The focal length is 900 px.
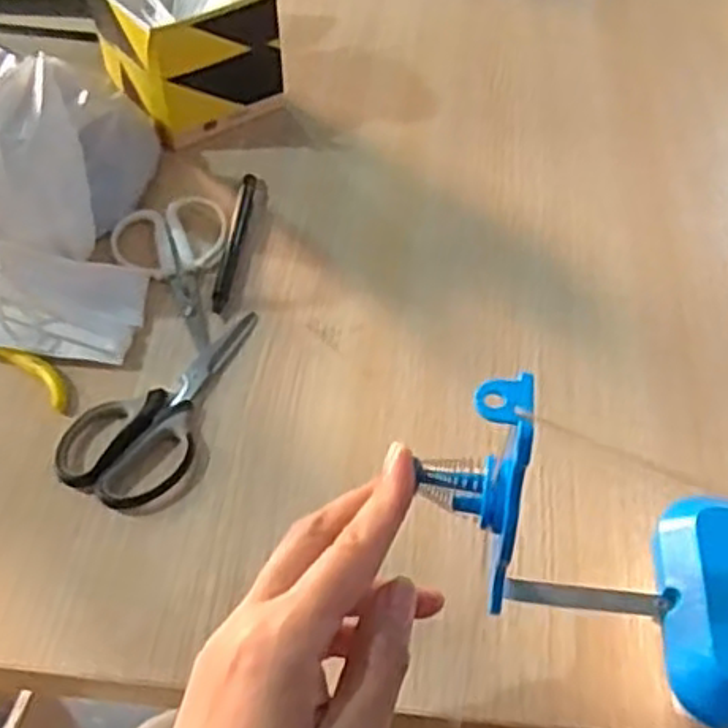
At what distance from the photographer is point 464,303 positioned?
56.5cm

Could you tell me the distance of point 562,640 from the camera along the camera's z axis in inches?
16.38

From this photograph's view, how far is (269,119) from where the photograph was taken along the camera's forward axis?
0.70 meters

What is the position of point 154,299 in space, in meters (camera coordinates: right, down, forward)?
(-0.130, -0.040, 0.558)

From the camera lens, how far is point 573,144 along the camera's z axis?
68.6 centimetres

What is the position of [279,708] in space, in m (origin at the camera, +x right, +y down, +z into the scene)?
(-0.026, 0.104, 0.274)

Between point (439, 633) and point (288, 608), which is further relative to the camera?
point (439, 633)

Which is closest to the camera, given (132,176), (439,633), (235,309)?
(439,633)

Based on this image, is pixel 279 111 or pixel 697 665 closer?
pixel 697 665

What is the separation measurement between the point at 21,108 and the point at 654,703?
1.650ft

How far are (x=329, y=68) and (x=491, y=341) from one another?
345 millimetres

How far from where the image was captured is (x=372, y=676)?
0.956 ft

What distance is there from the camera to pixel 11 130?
0.57 m

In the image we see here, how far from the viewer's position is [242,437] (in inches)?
19.38

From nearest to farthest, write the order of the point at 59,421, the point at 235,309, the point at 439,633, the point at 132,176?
the point at 439,633, the point at 59,421, the point at 235,309, the point at 132,176

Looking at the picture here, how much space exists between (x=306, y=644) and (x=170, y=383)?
261 millimetres

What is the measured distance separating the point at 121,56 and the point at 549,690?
0.54m

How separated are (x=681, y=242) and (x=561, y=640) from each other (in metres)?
0.31

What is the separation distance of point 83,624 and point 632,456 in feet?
0.96

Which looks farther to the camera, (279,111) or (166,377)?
(279,111)

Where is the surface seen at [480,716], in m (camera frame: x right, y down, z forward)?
(0.050, 0.153, 0.395)

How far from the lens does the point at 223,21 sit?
25.44 inches

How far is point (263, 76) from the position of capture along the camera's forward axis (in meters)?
0.69
